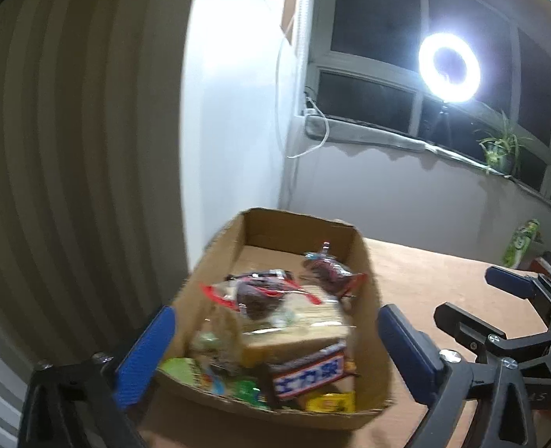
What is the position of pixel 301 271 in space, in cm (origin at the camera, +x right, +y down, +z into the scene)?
(3.4, 6.3, 31.5)

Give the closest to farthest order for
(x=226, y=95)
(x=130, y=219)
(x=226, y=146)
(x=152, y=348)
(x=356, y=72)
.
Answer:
(x=152, y=348)
(x=130, y=219)
(x=226, y=95)
(x=226, y=146)
(x=356, y=72)

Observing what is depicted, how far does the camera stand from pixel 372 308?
0.20 m

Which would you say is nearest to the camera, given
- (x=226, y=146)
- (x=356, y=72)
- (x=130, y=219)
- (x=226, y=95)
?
(x=130, y=219)

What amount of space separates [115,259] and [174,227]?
0.11m

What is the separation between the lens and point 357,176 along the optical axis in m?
0.77

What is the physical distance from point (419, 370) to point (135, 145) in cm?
21.2

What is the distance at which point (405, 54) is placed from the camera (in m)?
1.07

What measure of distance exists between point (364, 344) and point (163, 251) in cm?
19.9

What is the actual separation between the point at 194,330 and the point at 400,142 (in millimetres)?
785

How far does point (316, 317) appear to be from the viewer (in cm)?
20.0

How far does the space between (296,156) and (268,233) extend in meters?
0.49

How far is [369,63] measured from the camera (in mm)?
1163

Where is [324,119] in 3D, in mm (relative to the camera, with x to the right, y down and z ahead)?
(157, -335, 707)

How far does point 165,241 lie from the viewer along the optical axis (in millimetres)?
186

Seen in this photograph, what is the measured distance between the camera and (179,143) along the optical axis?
0.15 metres

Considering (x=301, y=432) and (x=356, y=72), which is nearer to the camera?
(x=301, y=432)

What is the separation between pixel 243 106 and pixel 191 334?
0.27 metres

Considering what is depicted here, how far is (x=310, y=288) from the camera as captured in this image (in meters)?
0.24

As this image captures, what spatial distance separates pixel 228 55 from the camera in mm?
197

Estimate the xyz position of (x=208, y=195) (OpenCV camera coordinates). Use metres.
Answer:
(-0.067, -0.029, 0.232)

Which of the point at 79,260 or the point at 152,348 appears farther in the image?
the point at 79,260

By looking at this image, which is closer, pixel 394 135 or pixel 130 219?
pixel 130 219
